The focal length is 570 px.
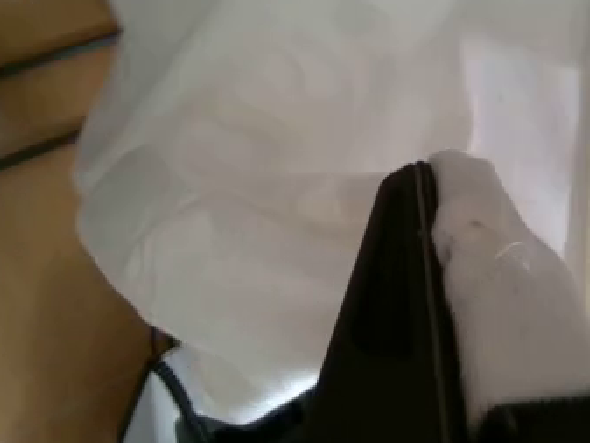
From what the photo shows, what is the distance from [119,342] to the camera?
3.970 feet

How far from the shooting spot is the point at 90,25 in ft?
4.12

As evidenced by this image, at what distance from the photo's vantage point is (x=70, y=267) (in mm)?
1204

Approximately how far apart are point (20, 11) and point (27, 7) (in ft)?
0.05

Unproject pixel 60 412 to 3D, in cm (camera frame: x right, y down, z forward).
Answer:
(-43.4, 36.0, 117.3)

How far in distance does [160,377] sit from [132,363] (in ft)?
1.01

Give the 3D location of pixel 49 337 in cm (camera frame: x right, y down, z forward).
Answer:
(-45.6, 21.8, 118.2)

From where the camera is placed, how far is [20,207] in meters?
1.19

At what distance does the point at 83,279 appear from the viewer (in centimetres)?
120.5

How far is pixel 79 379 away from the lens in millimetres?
1187

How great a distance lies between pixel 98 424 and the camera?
118.8cm

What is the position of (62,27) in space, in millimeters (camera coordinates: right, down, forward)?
(-465, -397, 1243)

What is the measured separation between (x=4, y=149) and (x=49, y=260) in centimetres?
22.8

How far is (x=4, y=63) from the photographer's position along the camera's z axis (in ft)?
3.97

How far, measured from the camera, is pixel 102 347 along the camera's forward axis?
1.20 meters
